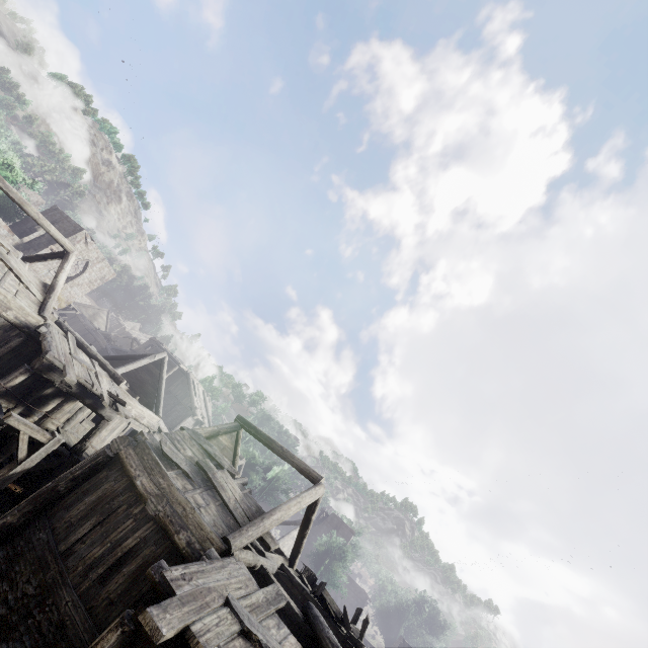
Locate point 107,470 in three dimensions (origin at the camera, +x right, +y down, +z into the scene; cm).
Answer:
(-641, 434, 961)

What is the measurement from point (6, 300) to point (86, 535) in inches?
395

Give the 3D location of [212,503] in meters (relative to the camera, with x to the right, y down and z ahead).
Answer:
(-3.22, 5.17, 9.33)

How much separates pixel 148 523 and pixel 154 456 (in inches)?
72.2

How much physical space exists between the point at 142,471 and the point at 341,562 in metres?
37.1

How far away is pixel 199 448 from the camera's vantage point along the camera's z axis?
37.6 ft

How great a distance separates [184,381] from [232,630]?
38.4 meters

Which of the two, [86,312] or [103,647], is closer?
[103,647]

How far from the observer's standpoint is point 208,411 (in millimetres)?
42750

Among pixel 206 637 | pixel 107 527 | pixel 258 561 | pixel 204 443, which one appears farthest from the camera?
pixel 204 443

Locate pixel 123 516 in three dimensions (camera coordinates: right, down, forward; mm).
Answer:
(-5379, 5162, 8672)

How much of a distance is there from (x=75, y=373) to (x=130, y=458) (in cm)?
607

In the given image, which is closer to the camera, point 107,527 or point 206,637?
point 206,637

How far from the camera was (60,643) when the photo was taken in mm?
7133

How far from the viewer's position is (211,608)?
18.9ft

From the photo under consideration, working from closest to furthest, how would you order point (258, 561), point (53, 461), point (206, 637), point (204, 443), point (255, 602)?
1. point (206, 637)
2. point (255, 602)
3. point (258, 561)
4. point (204, 443)
5. point (53, 461)

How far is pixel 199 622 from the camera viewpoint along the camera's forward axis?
5.32m

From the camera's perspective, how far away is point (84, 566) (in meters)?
8.00

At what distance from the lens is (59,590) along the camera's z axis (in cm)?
769

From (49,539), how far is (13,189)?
15.3m

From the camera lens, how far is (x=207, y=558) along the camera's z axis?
7398mm

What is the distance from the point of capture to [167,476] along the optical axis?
9312mm

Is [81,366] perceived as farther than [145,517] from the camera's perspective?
Yes
